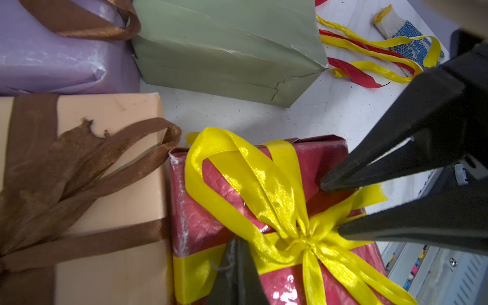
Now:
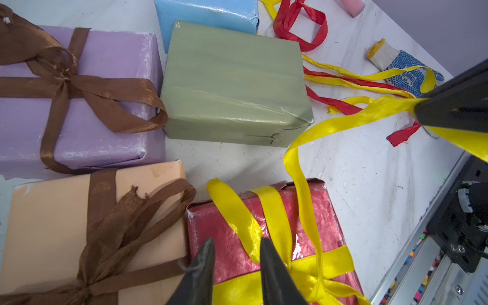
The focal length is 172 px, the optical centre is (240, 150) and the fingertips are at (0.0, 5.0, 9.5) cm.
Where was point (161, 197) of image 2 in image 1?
[128, 135]
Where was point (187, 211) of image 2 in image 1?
[169, 155]
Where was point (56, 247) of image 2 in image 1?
out of view
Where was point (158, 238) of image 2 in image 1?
[123, 191]
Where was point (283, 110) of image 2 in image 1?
[292, 47]
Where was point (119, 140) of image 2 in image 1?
[61, 46]
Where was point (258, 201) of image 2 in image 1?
[267, 153]
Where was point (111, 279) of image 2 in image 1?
[43, 247]
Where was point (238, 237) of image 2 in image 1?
[240, 194]
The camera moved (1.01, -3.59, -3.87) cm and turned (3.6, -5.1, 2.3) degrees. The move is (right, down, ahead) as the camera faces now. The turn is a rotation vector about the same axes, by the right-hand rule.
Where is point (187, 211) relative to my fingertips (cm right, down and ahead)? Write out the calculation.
In image 1: (169, 155)
Lens distortion: small, but non-square pixels can throw off triangulation
Depth ~ 14.2 cm
Right of the camera ~ -4.4 cm
Down from the camera ~ 4.7 cm
Offset = (right, down, depth) - fingertips = (-4.4, 4.7, 14.2) - (0.0, 5.0, 9.5) = (-4.4, -0.3, 4.7) cm
Would the fingertips close on that exact spot? no
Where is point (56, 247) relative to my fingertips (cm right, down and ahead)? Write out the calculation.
In image 1: out of view, so can't triangulate
Depth ~ 12.7 cm
Right of the camera ~ -13.6 cm
Down from the camera ~ 6.8 cm
Offset = (right, down, depth) - fingertips = (-13.6, 6.8, 12.7) - (0.0, 5.0, 9.5) = (-13.6, 1.8, 3.2) cm
Would the fingertips close on that exact spot? no
